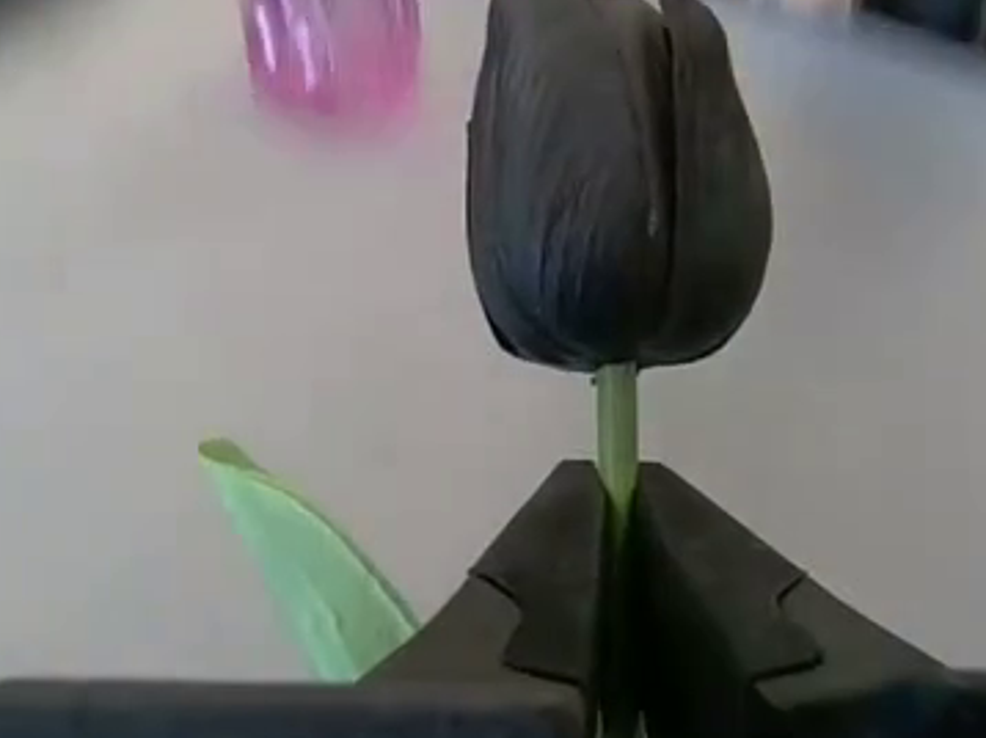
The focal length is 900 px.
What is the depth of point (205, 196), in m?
0.312
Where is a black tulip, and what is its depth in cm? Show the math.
Pixel: (618, 180)
Edges: (469, 167), (761, 167)
Apparent size = 761 - 469 = 292 px
True size ~ 3.3 cm
Depth = focal length * true size / apparent size = 900 * 3.3 / 292 = 10.2 cm
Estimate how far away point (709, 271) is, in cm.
9.6
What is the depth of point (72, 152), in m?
0.318
